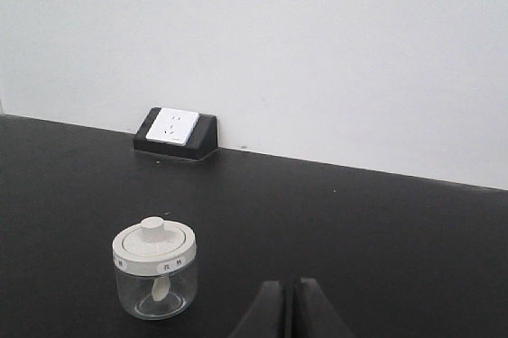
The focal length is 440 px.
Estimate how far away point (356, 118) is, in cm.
83.7
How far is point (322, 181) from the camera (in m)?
0.799
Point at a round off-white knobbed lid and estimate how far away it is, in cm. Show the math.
Location: (155, 247)
Edge pixels: (112, 246), (196, 246)
Apparent span = 196 - 112 = 84 px
True span ≈ 7.9 cm
Depth = focal length × true span / apparent span = 440 × 7.9 / 84 = 41.4 cm
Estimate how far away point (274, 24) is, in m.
0.806
